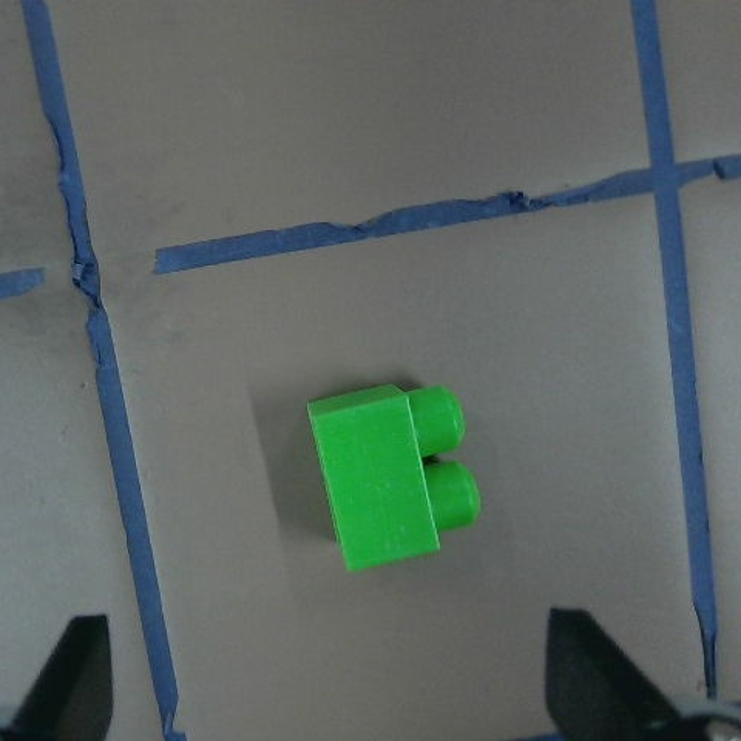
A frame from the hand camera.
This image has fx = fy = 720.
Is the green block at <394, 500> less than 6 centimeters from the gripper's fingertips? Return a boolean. False
